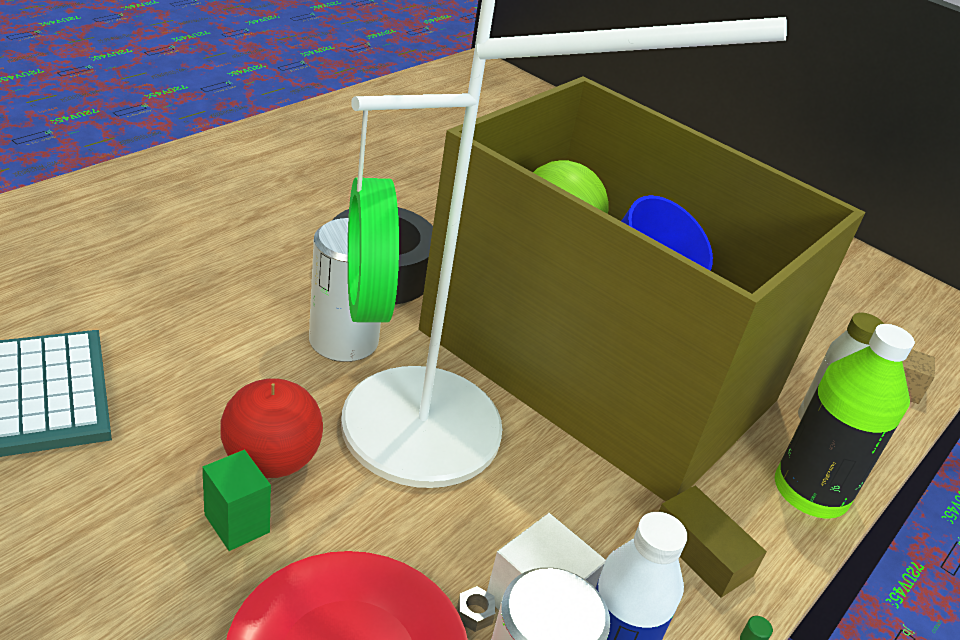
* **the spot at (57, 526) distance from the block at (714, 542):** 49.7 cm
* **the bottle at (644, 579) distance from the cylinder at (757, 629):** 16.7 cm
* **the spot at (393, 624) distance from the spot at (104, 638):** 19.4 cm
